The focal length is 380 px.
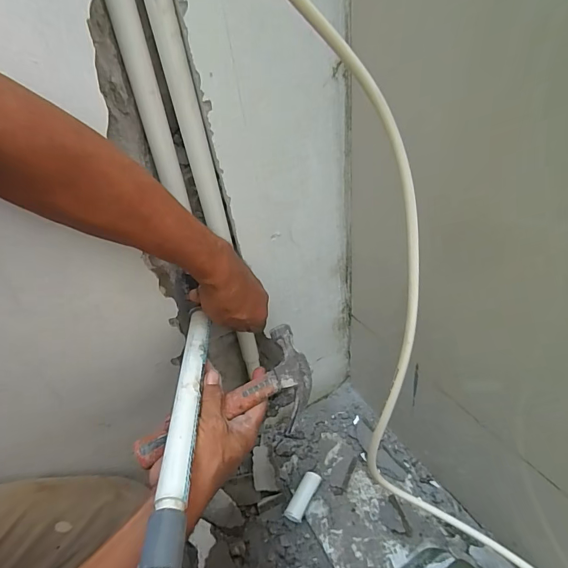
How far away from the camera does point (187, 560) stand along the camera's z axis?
521 mm

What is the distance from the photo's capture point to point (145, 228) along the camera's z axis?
1.113ft

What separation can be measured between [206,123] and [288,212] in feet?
0.500

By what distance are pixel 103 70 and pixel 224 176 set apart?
15.1cm

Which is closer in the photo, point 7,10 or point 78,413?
point 7,10

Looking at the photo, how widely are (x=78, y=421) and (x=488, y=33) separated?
0.735 metres

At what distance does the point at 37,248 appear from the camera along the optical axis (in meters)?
0.377

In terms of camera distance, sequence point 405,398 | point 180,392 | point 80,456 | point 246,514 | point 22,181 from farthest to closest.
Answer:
point 405,398 > point 246,514 > point 80,456 > point 180,392 > point 22,181

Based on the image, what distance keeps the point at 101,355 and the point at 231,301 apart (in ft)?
0.617

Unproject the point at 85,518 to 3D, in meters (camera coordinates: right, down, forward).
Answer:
(-0.230, 0.272, 0.440)

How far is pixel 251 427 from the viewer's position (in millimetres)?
406

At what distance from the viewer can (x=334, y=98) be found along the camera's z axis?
1.499 feet

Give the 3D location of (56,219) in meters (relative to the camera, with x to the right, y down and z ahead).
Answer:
(-0.195, -0.056, 0.324)

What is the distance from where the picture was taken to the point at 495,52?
1.671 feet

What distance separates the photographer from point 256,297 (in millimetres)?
454

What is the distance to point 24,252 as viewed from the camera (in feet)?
1.229

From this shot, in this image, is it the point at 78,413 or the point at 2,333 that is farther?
the point at 78,413

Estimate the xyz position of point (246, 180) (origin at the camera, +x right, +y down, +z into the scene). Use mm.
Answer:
(-45, -125, 455)

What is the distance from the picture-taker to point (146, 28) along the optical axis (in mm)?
373

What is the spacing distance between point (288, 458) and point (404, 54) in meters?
0.646

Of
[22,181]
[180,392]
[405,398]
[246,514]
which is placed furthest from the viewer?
[405,398]

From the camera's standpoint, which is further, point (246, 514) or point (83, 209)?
point (246, 514)

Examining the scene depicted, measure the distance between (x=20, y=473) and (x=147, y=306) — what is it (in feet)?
0.874
